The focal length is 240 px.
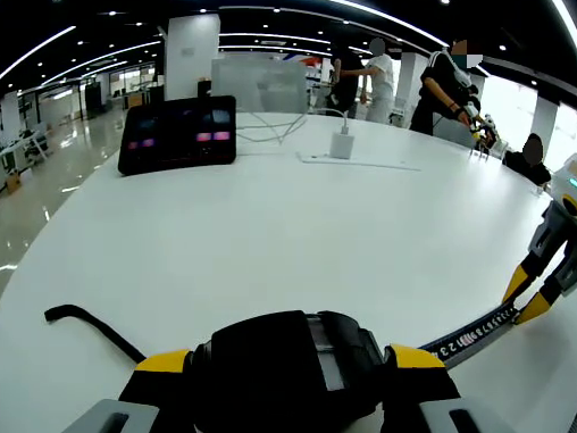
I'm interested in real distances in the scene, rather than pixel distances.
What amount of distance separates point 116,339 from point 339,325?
146mm

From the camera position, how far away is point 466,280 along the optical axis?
0.217m

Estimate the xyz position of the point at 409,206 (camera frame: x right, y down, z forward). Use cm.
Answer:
(19.3, -2.0, 35.1)

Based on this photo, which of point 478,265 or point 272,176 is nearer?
point 478,265

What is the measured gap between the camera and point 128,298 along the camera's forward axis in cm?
16.5

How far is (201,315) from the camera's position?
0.541ft

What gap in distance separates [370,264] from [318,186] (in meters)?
0.171

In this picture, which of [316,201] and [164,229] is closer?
[164,229]

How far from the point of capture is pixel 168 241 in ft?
0.767

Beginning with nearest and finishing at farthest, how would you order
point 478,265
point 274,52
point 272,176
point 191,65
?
point 478,265
point 272,176
point 191,65
point 274,52

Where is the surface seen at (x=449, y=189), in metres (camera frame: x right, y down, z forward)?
(0.360, -0.071, 0.454)

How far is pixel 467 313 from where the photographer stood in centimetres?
17.7

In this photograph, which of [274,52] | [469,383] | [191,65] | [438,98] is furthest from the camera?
[274,52]

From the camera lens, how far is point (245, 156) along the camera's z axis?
46.5 cm

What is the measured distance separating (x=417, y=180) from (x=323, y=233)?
1.070ft

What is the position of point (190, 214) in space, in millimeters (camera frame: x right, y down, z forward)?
(-121, -5, 279)

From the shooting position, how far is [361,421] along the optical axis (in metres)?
0.102

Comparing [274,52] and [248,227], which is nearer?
[248,227]

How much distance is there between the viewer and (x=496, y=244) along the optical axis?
28.7 cm

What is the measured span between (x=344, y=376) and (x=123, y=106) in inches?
227.91

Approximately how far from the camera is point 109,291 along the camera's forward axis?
0.547ft

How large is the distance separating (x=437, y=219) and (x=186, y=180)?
1.325 ft

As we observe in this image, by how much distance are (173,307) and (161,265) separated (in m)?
0.053
